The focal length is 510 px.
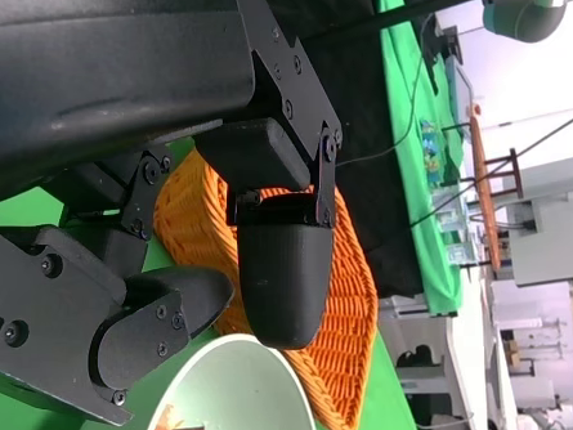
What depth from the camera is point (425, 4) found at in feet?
2.561

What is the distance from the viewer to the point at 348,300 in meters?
0.558

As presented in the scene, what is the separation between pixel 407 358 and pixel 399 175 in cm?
130.5

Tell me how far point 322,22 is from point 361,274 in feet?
1.636

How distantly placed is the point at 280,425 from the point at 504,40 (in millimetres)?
1917

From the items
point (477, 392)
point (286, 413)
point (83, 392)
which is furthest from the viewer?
point (477, 392)

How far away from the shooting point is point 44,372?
0.255 feet

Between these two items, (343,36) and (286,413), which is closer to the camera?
(286,413)

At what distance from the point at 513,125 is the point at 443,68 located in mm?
657

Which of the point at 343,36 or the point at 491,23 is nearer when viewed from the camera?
the point at 343,36

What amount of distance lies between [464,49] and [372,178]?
3.960ft

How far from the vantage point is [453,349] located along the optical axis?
1.219m

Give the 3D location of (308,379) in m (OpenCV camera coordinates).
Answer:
(0.016, 0.126, 0.380)

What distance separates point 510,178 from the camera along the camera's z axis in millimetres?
1443

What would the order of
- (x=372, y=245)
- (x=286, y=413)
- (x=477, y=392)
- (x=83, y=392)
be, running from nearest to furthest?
(x=83, y=392)
(x=286, y=413)
(x=372, y=245)
(x=477, y=392)

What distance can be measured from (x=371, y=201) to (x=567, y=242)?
2.342 ft

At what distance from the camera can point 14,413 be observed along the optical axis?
0.247 m

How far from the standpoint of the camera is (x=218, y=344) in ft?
0.933

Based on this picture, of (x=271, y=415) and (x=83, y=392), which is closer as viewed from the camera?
(x=83, y=392)

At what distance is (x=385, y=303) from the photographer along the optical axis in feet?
3.831

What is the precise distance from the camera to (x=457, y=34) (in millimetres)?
1773

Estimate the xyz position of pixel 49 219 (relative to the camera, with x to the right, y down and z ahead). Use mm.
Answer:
(-139, 3, 290)

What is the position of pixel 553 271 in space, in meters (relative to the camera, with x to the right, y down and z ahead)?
(0.711, 0.151, 1.356)
